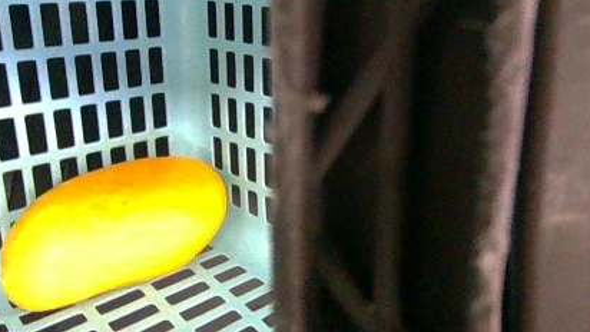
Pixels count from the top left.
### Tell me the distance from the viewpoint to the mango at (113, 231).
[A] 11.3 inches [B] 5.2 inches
A

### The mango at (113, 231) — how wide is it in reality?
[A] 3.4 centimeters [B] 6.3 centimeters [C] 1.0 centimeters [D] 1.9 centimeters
B

